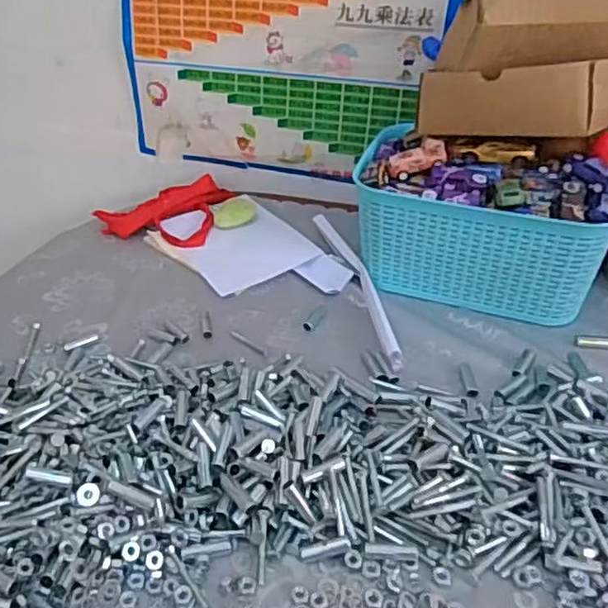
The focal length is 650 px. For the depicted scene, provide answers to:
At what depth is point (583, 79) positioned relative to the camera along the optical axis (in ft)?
2.156

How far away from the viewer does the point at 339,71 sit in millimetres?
879

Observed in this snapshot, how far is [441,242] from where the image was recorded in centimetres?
73.9

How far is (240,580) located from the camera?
0.508 meters

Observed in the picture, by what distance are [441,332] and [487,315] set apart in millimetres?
62

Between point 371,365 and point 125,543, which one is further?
point 371,365

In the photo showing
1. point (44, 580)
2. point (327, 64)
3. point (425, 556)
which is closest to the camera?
point (44, 580)

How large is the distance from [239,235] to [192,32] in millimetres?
300

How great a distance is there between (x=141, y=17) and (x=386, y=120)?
0.381 m

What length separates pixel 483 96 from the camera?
27.48 inches

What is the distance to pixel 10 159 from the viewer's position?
1.154m

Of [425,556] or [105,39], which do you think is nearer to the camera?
[425,556]

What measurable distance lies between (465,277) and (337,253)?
0.546ft

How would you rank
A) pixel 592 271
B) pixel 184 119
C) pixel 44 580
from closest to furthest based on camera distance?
1. pixel 44 580
2. pixel 592 271
3. pixel 184 119

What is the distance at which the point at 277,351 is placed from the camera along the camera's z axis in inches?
28.21

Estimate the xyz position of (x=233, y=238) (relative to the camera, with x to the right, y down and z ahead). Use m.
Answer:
(-0.102, -0.094, 0.892)

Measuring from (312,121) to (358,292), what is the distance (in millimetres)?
287

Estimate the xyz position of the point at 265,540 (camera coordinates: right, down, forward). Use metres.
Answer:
(-0.034, 0.184, 0.528)

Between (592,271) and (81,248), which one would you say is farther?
(81,248)

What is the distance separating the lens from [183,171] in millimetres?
1060

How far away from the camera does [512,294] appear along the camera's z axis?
0.749 meters

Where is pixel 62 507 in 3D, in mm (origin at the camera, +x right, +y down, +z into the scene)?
(-194, 159, 508)

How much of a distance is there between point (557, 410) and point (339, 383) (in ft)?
0.639
